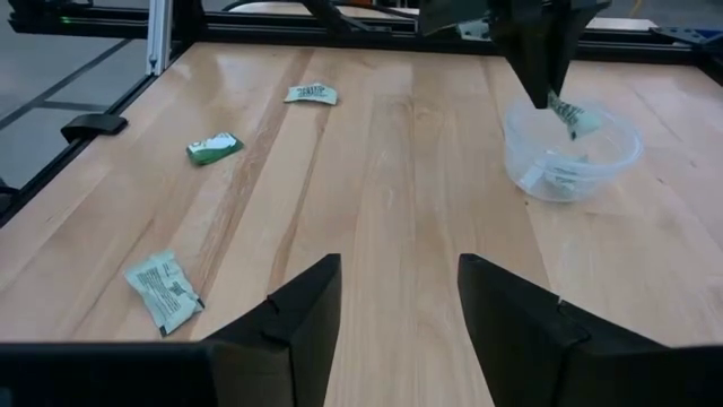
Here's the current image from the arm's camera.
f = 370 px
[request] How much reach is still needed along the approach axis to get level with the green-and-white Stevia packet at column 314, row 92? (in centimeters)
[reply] Approximately 35.4 centimeters.
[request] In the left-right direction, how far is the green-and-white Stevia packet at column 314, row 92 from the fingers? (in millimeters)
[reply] Around 68 millimeters to the left.
